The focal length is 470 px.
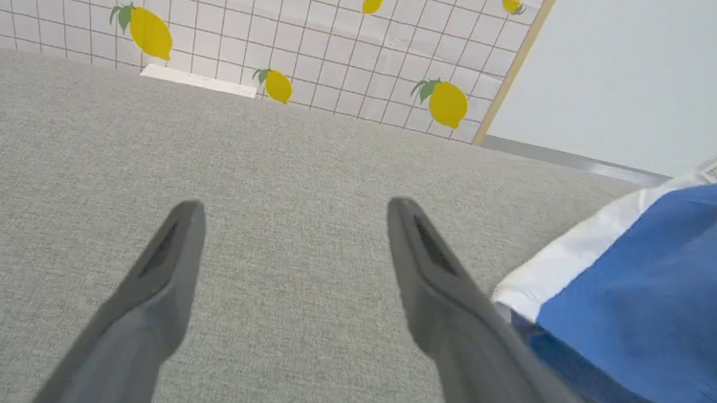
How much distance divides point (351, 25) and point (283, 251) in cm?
68.3

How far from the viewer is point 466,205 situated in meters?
0.347

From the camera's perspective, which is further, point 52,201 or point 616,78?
point 616,78

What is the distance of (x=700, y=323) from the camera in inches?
8.92

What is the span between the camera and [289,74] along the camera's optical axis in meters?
0.882

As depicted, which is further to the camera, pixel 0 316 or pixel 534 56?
pixel 534 56

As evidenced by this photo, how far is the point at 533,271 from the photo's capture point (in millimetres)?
277

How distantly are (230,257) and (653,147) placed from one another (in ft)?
4.313

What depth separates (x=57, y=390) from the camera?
0.057 meters

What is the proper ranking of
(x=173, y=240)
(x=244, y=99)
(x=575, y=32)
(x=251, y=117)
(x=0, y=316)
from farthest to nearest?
1. (x=575, y=32)
2. (x=244, y=99)
3. (x=251, y=117)
4. (x=0, y=316)
5. (x=173, y=240)

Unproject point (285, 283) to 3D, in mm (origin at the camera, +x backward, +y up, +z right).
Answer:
(-231, -40, -37)

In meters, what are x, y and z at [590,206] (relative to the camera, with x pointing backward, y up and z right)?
(-0.412, -0.003, 0.184)

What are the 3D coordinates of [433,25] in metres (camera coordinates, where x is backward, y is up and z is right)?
(-0.852, 0.316, 0.129)

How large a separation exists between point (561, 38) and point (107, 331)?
3.860ft

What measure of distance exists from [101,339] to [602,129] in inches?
52.46

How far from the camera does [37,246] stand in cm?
19.8

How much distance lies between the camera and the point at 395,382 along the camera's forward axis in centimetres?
21.1

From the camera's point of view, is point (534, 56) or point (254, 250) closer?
point (254, 250)

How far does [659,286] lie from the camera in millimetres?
250

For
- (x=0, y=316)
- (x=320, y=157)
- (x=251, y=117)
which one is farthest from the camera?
(x=251, y=117)

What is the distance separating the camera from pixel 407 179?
0.353m

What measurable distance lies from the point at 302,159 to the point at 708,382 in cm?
24.1
